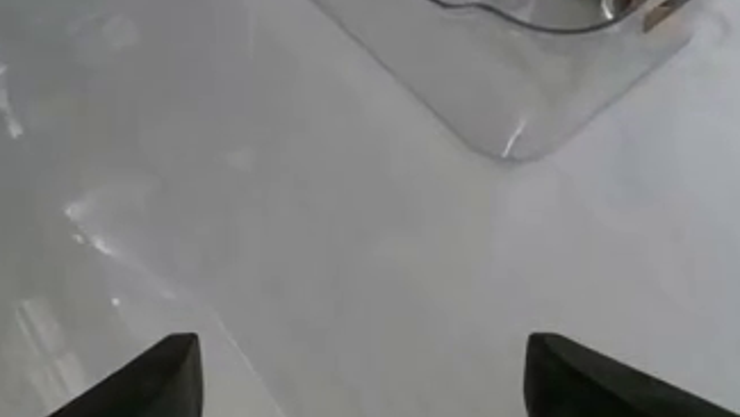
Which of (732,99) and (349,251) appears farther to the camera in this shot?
(732,99)

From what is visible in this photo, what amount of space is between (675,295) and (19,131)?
0.326 m

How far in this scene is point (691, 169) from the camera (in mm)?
355

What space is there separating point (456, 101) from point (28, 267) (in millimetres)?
223

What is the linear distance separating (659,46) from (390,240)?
0.563ft

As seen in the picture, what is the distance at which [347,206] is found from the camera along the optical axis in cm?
34.8

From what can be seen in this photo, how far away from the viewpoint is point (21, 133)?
1.214 ft

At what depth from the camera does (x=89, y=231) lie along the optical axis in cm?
34.4

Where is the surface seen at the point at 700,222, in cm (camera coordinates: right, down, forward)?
(14.7, 0.7, 34.3)

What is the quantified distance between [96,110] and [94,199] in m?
0.053

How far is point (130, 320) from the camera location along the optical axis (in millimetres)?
324

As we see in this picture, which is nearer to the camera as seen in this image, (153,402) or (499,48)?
(153,402)

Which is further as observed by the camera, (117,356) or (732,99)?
(732,99)

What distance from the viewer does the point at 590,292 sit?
1.077 feet

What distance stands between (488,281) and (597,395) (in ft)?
0.810

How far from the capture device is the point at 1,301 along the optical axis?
0.328 m

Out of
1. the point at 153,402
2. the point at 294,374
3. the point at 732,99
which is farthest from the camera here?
the point at 732,99

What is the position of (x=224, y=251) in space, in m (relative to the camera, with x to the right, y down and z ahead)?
(-0.068, 0.020, 0.338)

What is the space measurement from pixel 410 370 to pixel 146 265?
130mm

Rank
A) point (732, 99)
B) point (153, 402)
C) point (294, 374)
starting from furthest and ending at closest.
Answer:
point (732, 99) → point (294, 374) → point (153, 402)

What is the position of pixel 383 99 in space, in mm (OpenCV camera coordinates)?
(6, -55, 375)

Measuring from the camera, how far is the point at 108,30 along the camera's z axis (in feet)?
1.309

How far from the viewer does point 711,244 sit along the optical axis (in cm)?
33.8
